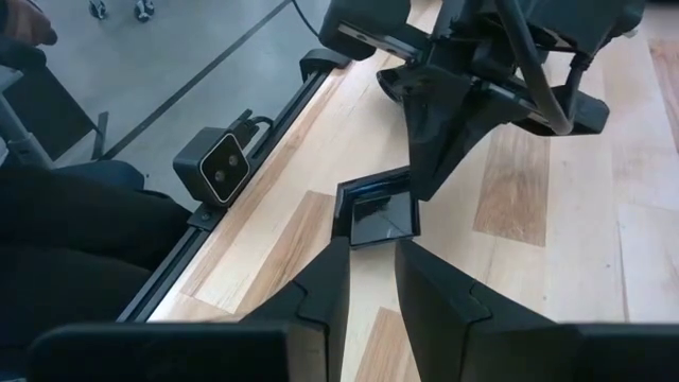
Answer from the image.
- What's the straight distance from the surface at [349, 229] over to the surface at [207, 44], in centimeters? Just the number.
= 267.9
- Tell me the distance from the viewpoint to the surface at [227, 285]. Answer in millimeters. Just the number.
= 239
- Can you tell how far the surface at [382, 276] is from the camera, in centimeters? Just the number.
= 22.9
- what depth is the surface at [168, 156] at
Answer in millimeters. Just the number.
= 1682
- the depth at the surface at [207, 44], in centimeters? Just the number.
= 247.6
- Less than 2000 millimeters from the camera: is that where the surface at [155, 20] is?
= No.
